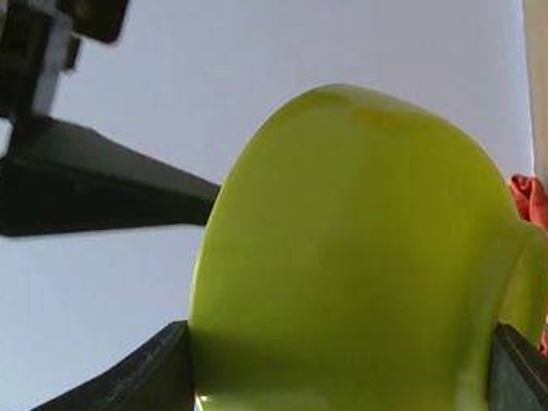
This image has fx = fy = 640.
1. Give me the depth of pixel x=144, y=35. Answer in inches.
26.5 inches
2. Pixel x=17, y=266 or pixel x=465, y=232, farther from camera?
pixel x=17, y=266
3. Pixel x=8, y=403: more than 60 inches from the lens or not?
no
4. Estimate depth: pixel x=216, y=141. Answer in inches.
27.6 inches
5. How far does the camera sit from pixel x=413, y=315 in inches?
5.1 inches
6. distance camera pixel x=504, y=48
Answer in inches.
23.9 inches
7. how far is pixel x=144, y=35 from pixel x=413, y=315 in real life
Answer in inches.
23.5 inches
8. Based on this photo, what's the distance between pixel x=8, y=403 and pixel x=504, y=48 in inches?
29.4 inches
